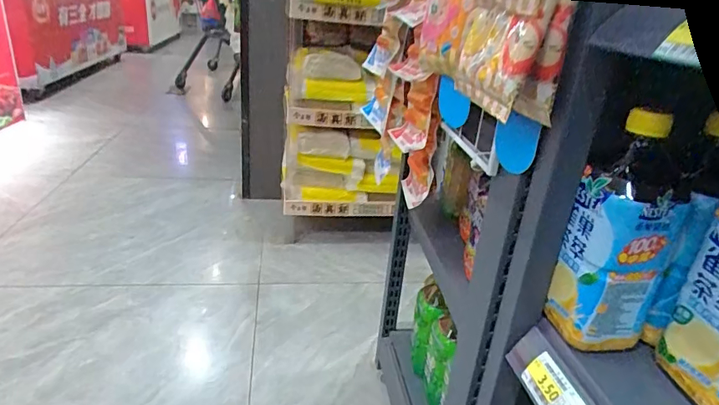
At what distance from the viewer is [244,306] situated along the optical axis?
4.154ft

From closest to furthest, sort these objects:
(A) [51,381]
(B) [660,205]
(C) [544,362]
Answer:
(B) [660,205]
(C) [544,362]
(A) [51,381]

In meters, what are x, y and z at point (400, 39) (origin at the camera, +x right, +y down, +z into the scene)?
(0.062, -0.248, 0.723)

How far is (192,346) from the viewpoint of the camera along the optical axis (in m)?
1.13

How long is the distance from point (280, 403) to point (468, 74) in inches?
31.26

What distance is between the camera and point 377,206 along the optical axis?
4.996ft

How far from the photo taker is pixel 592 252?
406 millimetres

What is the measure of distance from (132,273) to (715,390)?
1346mm

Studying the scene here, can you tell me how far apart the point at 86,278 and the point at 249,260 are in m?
0.45

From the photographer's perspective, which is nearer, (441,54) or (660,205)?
(660,205)

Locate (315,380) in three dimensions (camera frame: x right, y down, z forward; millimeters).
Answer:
(-95, 385, 1028)

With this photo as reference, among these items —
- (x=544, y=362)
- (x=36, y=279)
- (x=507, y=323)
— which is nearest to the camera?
(x=544, y=362)

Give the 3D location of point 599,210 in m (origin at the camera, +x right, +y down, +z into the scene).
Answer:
(0.201, 0.007, 0.397)

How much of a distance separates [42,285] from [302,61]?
93.5cm

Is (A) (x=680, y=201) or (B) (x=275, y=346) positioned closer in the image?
(A) (x=680, y=201)

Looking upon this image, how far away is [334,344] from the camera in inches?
44.93

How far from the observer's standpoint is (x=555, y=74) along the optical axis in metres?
0.39

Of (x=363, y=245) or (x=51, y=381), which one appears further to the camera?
(x=363, y=245)

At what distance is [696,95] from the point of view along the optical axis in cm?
36.4

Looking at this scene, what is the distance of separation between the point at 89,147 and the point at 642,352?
2643 mm

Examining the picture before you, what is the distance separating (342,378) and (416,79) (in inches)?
26.63

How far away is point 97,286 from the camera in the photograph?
1.29 m

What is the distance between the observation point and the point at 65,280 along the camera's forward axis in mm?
1294
